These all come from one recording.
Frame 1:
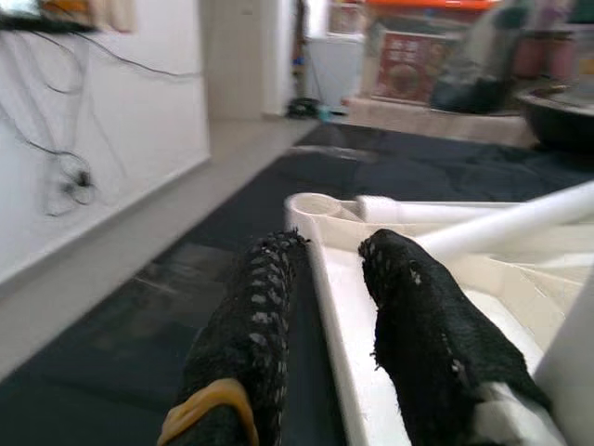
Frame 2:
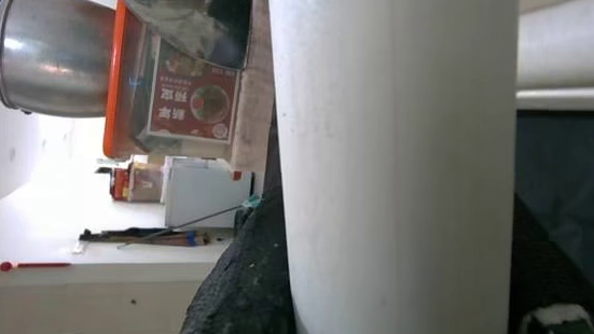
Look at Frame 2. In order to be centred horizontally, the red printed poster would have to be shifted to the right.
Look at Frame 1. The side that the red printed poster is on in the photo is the right.
